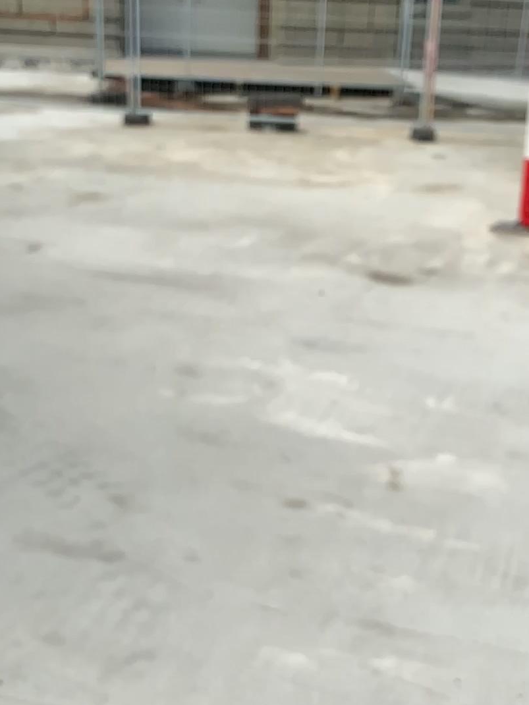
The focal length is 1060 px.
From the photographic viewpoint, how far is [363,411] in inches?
157

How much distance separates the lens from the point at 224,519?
3.11m

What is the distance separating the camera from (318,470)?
3470 mm

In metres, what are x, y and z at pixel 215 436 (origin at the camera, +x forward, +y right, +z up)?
(3.71, -0.17, -0.29)

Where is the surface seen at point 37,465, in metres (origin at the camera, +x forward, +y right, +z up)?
(3.40, -0.72, -0.36)

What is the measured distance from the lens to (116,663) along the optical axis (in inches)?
94.0

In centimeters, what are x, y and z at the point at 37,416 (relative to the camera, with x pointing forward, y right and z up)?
(380, -81, -23)

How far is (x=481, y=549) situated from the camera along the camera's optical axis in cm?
298

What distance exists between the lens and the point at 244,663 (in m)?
2.41

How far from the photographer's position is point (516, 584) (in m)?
2.80

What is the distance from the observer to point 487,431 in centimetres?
385

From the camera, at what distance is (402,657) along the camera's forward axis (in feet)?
8.03
